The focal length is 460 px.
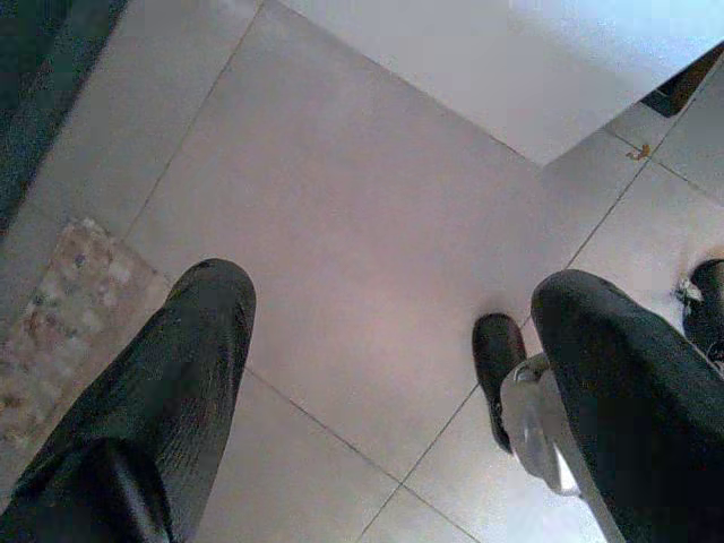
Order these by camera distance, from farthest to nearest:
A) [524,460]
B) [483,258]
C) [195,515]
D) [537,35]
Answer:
[483,258]
[524,460]
[537,35]
[195,515]

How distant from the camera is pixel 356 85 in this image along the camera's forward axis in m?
0.638

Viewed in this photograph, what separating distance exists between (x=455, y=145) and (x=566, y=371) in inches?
22.44

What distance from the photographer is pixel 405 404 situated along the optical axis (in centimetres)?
65.3

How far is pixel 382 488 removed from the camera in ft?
2.180

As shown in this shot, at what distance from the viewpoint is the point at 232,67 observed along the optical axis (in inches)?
26.29

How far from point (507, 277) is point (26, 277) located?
73.8 cm

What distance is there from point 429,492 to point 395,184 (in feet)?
1.445

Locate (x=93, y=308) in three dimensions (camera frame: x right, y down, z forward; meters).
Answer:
(-0.424, 0.057, 0.712)

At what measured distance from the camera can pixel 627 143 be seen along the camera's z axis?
0.592m

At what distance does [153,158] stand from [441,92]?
1.436 feet

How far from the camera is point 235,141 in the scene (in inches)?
26.48

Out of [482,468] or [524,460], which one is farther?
[482,468]

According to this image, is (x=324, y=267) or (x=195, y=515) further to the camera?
(x=324, y=267)

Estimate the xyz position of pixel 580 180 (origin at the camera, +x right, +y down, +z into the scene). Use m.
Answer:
(0.283, -0.120, 0.602)

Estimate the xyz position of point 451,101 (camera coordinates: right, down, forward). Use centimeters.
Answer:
(11.0, -21.7, 58.4)

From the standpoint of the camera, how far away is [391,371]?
65.3cm

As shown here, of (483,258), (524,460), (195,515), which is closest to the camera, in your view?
(195,515)

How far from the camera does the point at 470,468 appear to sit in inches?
25.51

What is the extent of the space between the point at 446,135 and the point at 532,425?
0.409 metres

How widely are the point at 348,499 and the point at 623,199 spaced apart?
0.566m

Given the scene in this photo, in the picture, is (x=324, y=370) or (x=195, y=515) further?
(x=324, y=370)

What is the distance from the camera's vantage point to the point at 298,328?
0.667 meters
